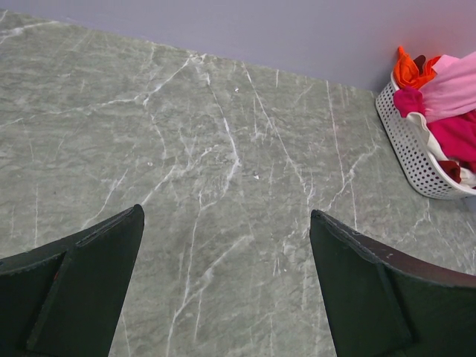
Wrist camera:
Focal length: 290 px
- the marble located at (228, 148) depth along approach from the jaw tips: 28.3 cm
